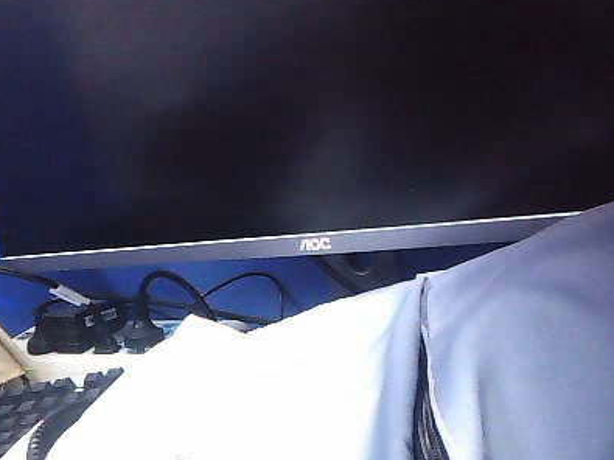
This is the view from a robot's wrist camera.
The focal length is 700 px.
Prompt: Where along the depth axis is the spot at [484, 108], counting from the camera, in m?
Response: ~0.461 meters

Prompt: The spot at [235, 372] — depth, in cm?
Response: ~41.5 centimeters

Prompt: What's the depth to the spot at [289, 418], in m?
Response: ~0.359 meters

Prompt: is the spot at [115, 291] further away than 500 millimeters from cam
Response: yes

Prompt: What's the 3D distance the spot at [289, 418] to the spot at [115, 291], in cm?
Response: ~42.8 centimeters

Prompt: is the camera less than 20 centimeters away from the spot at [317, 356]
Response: no

